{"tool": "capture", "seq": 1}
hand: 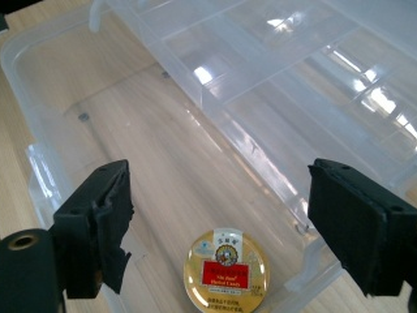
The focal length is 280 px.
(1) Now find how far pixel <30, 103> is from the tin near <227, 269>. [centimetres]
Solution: 21.1 centimeters
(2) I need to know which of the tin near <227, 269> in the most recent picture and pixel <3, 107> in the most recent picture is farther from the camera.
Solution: Pixel <3, 107> in the most recent picture
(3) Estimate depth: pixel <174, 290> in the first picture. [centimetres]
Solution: 24.5 centimeters
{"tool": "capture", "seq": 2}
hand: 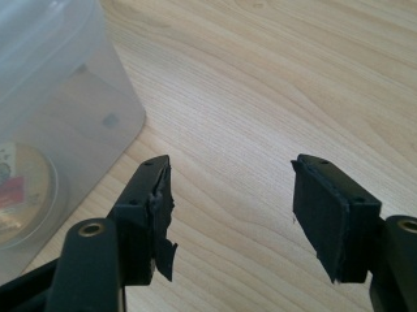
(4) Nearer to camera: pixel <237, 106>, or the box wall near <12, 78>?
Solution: The box wall near <12, 78>
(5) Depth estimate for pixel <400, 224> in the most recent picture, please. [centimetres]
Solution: 6.7 centimeters
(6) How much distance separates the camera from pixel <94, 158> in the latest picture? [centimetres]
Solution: 18.8 centimeters
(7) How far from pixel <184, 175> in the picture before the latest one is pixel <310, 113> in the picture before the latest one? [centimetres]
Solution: 16.5 centimeters
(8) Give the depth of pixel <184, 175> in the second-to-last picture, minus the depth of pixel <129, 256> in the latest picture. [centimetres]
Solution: 22.7 centimeters
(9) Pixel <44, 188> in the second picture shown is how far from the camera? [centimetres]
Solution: 16.3 centimeters
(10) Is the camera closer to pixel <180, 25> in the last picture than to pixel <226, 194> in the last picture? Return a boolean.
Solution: False
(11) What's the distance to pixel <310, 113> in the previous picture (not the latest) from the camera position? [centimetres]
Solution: 33.7 centimeters
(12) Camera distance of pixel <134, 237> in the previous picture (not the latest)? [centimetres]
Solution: 26.8 centimeters
